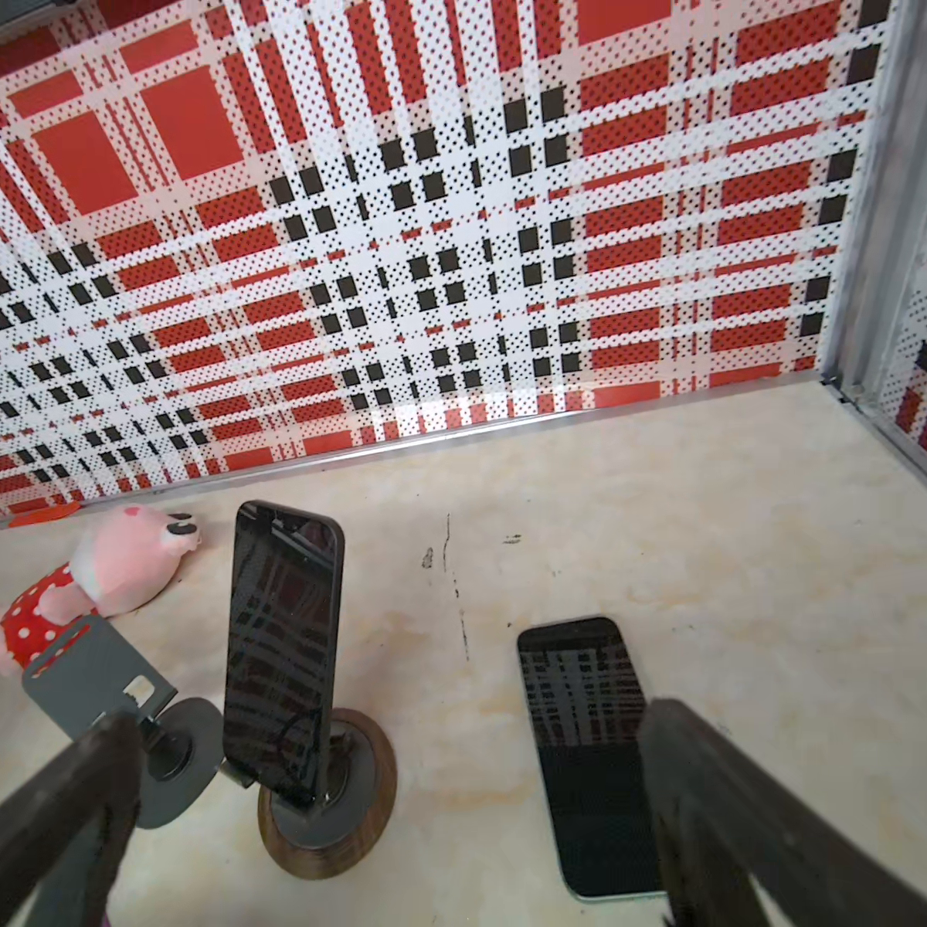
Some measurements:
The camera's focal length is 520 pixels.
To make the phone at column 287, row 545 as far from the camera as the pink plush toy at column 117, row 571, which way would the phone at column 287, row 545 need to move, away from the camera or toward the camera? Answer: away from the camera
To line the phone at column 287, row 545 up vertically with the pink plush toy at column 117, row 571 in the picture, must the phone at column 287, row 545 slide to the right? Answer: no
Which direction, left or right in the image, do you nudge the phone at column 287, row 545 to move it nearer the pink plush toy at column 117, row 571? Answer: left
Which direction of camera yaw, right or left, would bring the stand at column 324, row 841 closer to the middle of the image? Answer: left
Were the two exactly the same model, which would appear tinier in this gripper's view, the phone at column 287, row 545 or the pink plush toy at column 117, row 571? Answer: the pink plush toy
